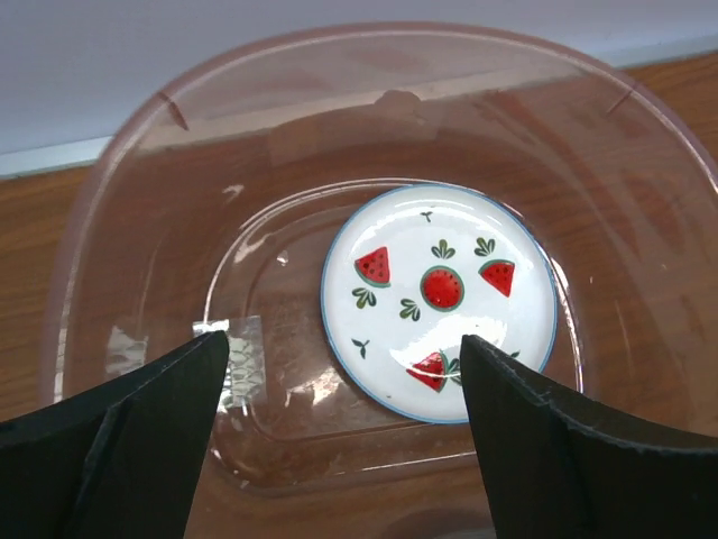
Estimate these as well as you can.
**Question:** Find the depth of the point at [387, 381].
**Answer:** 0.353 m

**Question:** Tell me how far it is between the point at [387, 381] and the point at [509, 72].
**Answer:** 0.249 m

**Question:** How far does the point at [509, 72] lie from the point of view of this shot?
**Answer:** 0.310 m

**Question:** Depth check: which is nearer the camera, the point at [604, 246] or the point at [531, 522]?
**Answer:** the point at [531, 522]

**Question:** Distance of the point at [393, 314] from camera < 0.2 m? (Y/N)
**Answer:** N

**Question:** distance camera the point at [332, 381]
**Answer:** 0.369 m

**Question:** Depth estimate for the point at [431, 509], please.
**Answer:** 0.357 m

